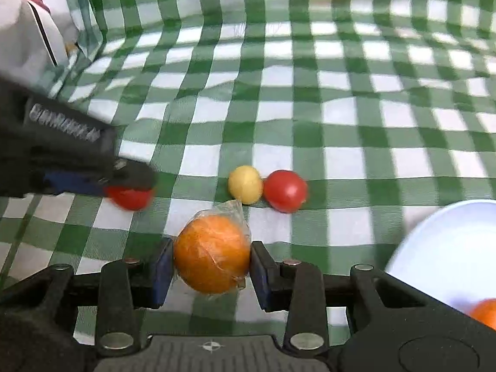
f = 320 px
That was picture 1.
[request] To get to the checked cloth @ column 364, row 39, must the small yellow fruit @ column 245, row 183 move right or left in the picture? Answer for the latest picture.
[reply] right
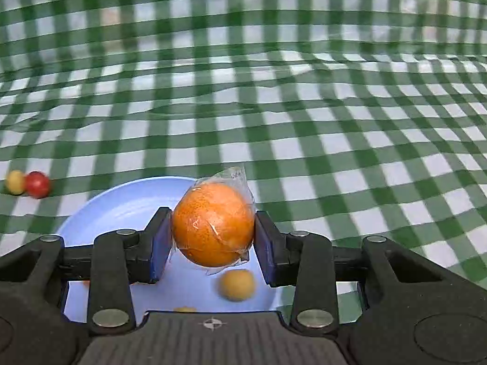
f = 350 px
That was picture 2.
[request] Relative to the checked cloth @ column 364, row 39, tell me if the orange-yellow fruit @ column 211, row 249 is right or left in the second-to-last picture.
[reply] left
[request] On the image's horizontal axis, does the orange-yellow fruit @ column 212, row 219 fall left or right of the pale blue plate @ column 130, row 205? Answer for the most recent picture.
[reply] right
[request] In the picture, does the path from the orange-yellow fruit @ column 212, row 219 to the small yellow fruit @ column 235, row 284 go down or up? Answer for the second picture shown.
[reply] down
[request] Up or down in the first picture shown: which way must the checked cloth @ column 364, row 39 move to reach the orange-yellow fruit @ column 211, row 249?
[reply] down
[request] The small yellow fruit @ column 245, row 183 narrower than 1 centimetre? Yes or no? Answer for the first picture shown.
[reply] no
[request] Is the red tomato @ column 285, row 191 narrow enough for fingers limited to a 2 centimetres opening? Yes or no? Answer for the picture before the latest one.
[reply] no
